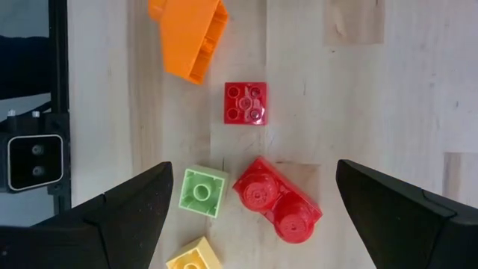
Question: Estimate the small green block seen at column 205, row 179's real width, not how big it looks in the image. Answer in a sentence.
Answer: The width of the small green block seen at column 205, row 179 is 31 mm.

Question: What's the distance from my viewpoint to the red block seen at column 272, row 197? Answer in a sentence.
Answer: The red block seen at column 272, row 197 sits 167 mm from the camera.

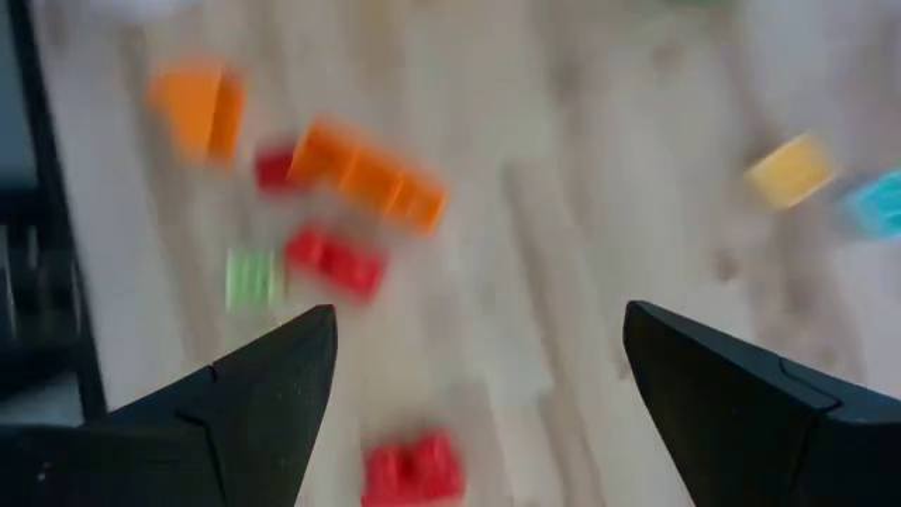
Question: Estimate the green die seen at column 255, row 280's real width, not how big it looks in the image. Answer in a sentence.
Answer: The width of the green die seen at column 255, row 280 is 36 mm.

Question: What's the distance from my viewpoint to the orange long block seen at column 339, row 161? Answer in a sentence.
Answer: The orange long block seen at column 339, row 161 sits 275 mm from the camera.

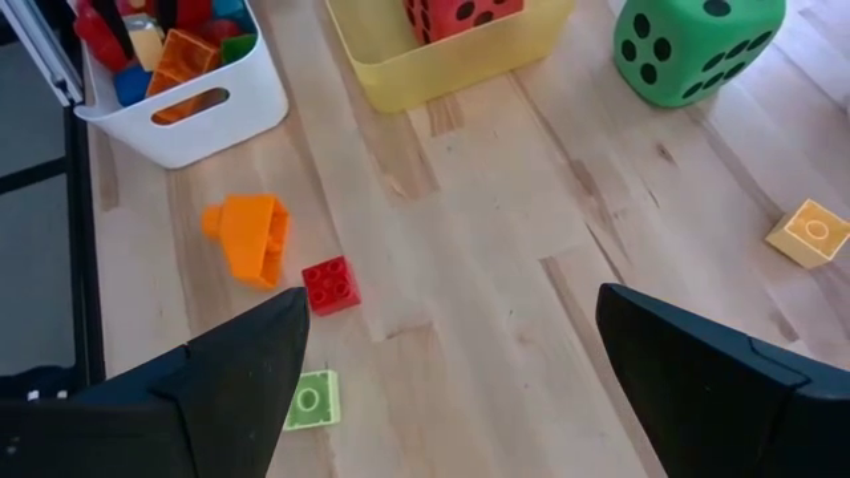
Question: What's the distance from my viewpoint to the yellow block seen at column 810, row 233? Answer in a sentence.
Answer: The yellow block seen at column 810, row 233 sits 279 mm from the camera.

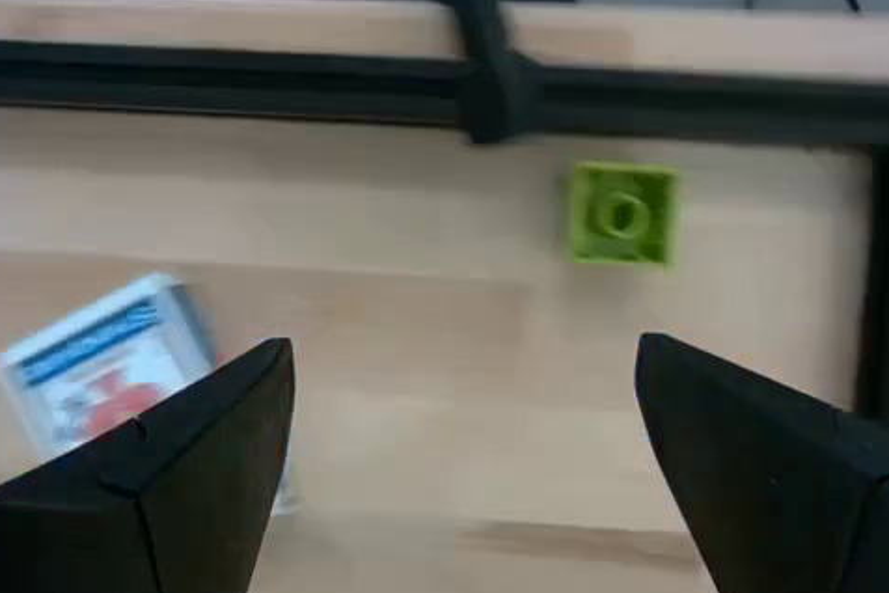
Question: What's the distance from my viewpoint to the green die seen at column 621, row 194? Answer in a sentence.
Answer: The green die seen at column 621, row 194 sits 194 mm from the camera.

